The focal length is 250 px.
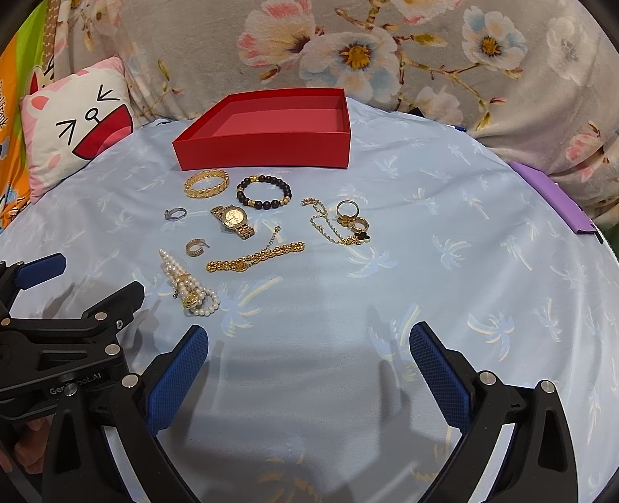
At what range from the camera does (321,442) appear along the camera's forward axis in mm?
97

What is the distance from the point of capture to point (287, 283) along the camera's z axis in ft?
0.57

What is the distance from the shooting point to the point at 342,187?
274 mm

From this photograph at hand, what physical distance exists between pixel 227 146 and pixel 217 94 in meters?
0.37

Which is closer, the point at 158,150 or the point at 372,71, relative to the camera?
the point at 158,150

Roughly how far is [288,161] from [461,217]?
0.22 meters

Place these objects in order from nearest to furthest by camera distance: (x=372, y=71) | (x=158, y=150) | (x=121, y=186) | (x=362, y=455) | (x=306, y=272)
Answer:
(x=362, y=455), (x=306, y=272), (x=121, y=186), (x=158, y=150), (x=372, y=71)

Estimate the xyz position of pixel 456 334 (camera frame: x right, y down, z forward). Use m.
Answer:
(0.099, 0.055, 0.140)

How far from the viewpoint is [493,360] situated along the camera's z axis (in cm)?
12.2

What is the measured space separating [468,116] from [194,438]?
2.299 feet

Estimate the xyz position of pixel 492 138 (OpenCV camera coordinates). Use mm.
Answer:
(434, -274, 426)

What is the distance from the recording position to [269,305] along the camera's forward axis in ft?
0.52

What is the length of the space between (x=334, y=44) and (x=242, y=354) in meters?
0.56

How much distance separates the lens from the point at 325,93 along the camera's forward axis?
16.74 inches

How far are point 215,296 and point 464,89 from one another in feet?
2.03

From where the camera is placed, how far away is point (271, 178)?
0.908 feet

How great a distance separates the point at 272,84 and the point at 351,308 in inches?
21.79

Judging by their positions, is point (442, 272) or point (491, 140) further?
point (491, 140)

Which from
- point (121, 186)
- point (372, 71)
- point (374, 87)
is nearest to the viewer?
point (121, 186)

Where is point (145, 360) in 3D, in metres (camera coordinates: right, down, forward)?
(-0.105, 0.068, 0.122)

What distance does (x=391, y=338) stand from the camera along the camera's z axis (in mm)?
142

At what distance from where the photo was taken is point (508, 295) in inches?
6.33

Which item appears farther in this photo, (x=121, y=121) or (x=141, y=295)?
(x=121, y=121)
